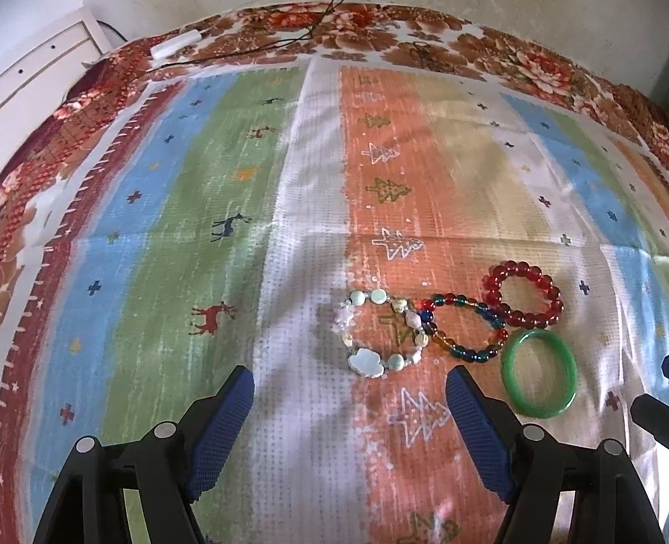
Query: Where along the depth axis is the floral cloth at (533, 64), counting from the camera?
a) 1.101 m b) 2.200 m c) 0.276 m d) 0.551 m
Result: d
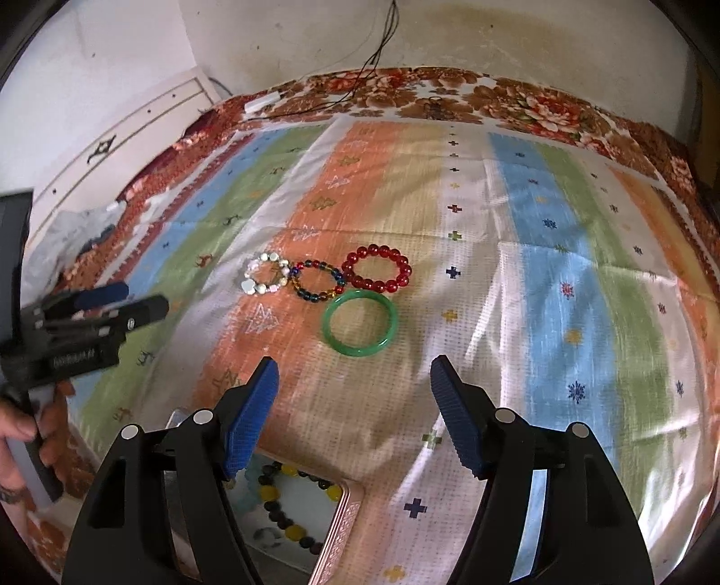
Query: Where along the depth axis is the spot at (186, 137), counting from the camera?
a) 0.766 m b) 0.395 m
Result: a
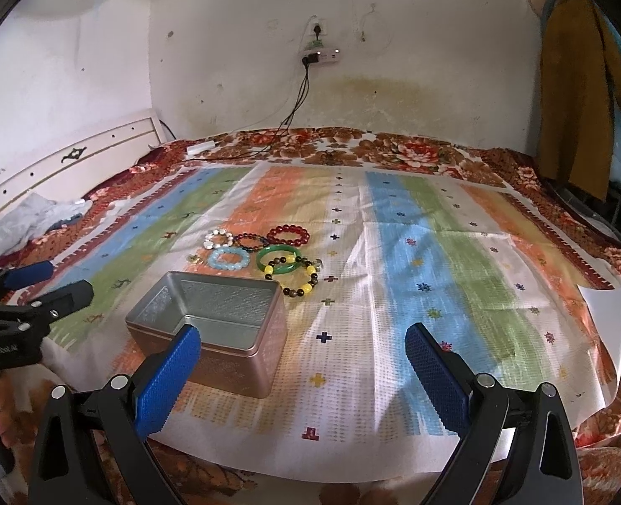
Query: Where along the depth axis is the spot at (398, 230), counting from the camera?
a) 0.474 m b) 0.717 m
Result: a
